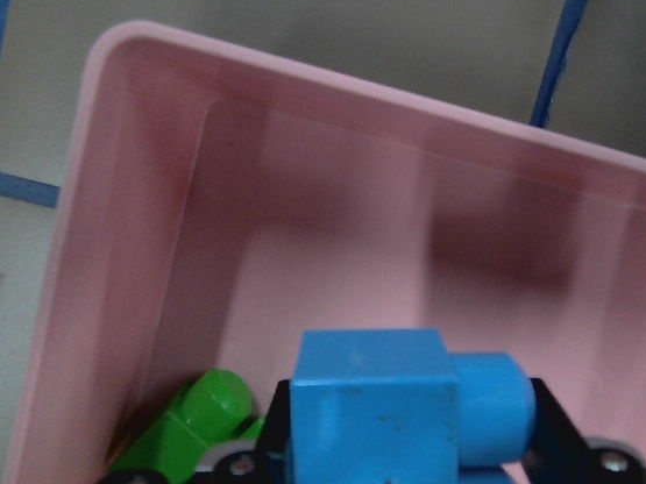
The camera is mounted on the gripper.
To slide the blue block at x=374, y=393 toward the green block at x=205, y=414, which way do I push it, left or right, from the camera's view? Left.
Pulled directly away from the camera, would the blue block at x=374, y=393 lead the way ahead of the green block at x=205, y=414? No.
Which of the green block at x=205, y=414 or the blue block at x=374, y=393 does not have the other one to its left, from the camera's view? The green block.
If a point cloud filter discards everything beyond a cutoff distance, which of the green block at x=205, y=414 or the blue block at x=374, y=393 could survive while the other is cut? The blue block.
